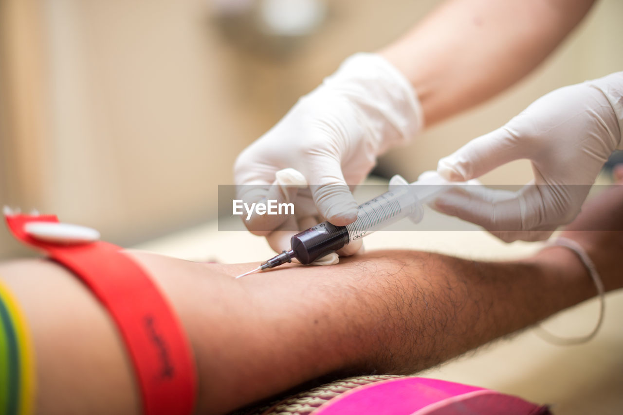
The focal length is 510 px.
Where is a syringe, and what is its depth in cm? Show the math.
Location: (365, 220)
Opposite edges: (238, 276), (460, 183)
Size in pixels = sqrt((460 - 238)^2 + (276 - 183)^2) = 241 px
Actual size: about 15.3 cm
Distance from the camera = focal length * actual size / size in pixels = 510 * 15.3 / 241 = 32.4 cm
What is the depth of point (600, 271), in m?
0.43
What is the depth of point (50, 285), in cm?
23.5
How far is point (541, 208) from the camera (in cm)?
34.3
